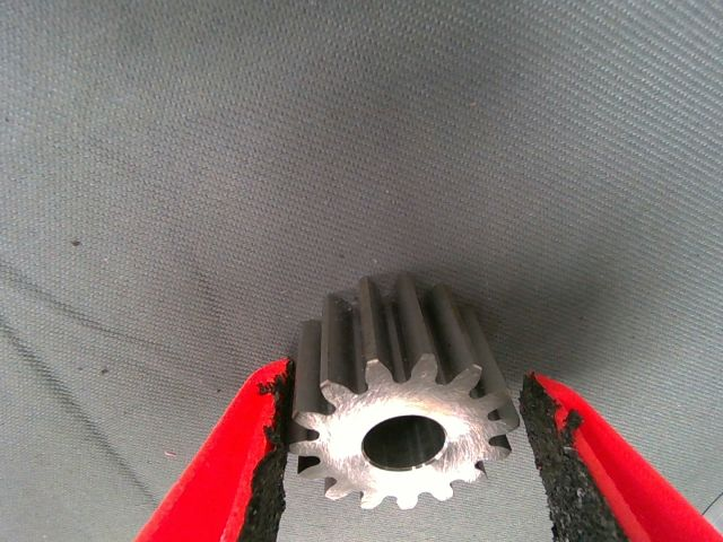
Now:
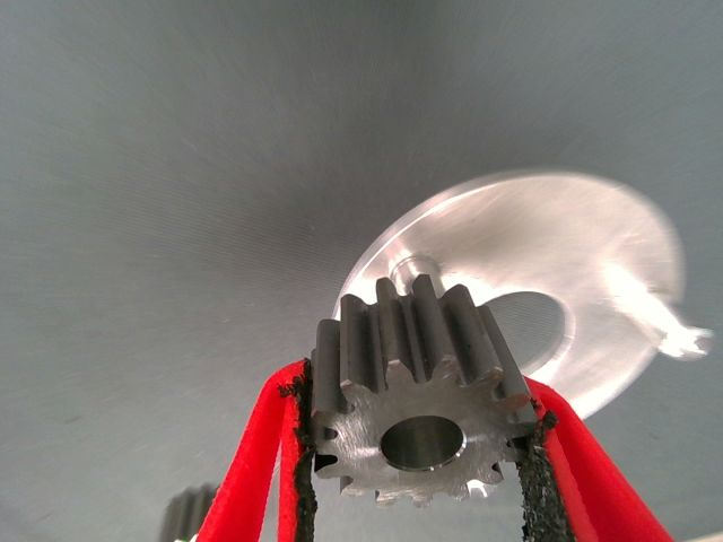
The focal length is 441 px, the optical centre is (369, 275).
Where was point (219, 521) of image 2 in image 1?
on the gripper
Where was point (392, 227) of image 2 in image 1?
out of view
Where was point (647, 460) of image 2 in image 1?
out of view
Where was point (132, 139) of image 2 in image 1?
[654, 330]
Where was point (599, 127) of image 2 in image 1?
out of view
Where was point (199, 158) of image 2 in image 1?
[706, 349]
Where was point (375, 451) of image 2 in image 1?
moved
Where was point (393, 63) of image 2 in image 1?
out of view
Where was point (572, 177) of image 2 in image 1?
out of view
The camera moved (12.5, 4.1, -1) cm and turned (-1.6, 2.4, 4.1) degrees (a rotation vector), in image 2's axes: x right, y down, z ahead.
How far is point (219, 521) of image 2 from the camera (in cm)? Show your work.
In image 1: it moves with the camera, so can't triangulate
Depth ≈ 5.9 cm
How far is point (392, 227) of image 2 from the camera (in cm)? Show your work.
In image 1: out of view, so can't triangulate
Depth ≈ 13.9 cm
